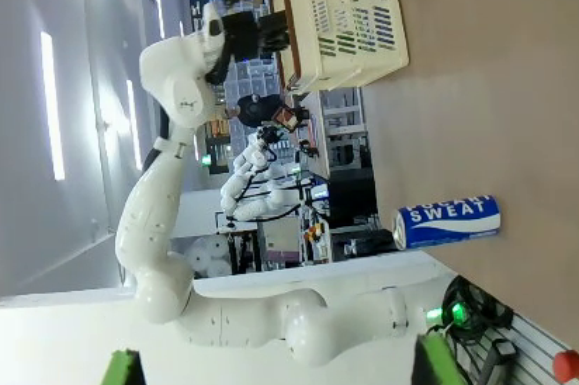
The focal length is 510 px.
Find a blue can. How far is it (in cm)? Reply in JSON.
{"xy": [423, 226], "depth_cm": 56.0}
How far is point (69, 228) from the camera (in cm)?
357.3
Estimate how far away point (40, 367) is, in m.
2.271
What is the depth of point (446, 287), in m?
1.030
